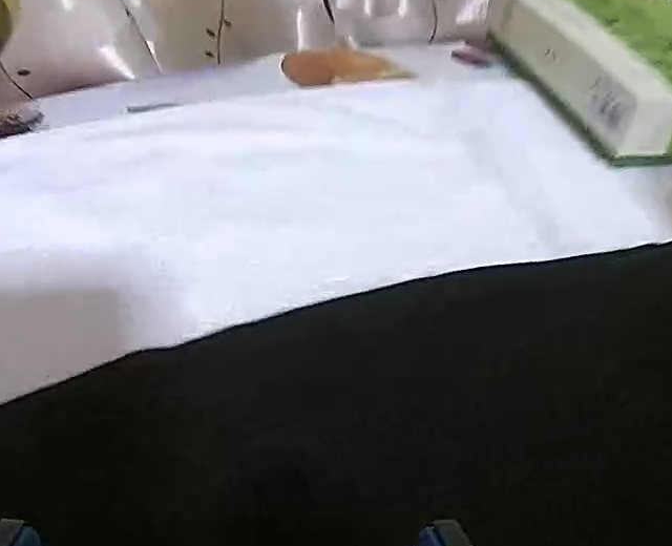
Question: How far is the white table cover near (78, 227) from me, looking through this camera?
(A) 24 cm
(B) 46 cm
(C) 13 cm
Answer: (A) 24 cm

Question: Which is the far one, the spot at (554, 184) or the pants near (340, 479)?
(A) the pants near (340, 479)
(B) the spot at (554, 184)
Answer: (B) the spot at (554, 184)

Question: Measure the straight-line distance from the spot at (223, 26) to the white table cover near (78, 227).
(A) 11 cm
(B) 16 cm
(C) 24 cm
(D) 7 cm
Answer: (C) 24 cm

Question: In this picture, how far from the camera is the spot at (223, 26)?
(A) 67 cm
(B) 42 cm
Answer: (B) 42 cm

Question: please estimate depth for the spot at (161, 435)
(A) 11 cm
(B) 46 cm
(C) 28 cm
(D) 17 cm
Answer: (D) 17 cm

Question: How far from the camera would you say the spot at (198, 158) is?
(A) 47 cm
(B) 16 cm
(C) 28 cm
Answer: (C) 28 cm

